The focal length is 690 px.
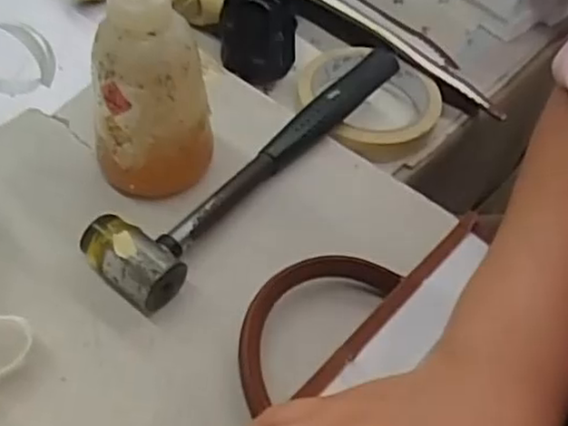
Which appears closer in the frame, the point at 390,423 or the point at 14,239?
the point at 390,423

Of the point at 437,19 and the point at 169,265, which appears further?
the point at 437,19

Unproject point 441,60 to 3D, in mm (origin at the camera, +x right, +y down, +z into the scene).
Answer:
(117, -114, 517)

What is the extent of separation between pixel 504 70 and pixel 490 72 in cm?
1.0

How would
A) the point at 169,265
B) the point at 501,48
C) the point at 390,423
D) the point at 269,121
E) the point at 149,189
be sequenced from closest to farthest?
the point at 390,423 → the point at 169,265 → the point at 149,189 → the point at 269,121 → the point at 501,48

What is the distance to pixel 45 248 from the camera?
37.4 cm

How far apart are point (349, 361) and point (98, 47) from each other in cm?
19.3

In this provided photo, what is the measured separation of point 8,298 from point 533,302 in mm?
254

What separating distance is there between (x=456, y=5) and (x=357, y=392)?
0.357 m

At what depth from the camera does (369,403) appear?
283mm

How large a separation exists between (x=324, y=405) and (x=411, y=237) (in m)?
0.129

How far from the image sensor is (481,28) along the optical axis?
0.535 m

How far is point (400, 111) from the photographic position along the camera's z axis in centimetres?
48.3

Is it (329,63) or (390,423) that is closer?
(390,423)

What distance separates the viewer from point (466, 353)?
0.294 metres

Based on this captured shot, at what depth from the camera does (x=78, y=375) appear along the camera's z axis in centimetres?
32.8

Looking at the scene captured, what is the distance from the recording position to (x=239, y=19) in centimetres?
51.3

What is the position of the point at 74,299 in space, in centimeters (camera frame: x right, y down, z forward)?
(-10.8, 4.5, 35.3)

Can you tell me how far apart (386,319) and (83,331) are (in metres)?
0.149

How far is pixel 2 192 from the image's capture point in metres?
0.387

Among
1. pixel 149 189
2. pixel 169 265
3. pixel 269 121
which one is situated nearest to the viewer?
pixel 169 265

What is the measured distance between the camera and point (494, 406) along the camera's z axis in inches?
10.63

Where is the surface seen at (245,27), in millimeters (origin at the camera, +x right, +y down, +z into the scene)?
(-29, -138, 511)
